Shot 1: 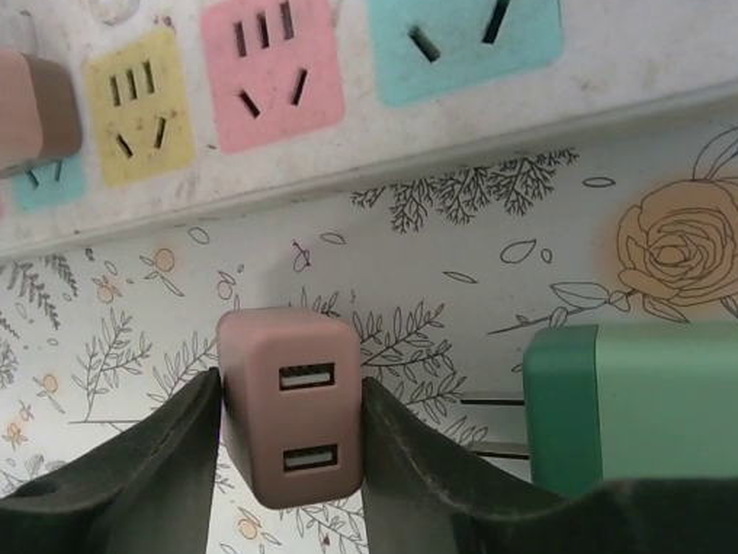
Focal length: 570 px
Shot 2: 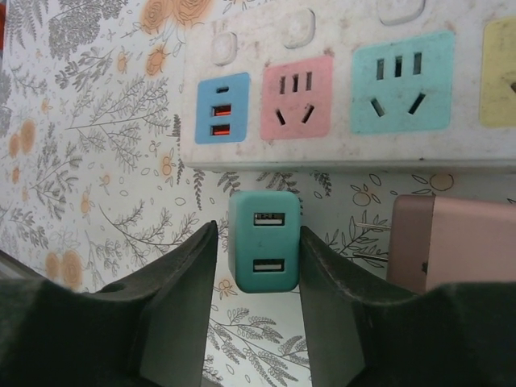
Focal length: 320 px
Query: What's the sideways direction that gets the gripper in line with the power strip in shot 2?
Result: Right
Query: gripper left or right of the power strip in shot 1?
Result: Left
